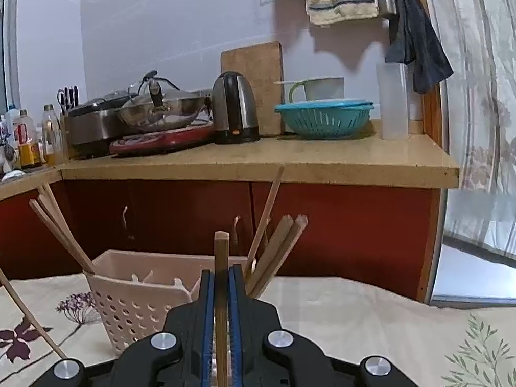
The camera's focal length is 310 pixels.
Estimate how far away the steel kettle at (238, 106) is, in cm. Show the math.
True size ≈ 13.5 cm
Edges: (212, 108), (255, 105)
Size in pixels = √((255 - 212)² + (108 - 105)²) = 43 px
Distance from the camera = focal length · true size / size in pixels = 310 · 13.5 / 43 = 97.3 cm
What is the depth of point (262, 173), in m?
0.604
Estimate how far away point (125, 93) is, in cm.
121.2
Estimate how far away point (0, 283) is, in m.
0.790
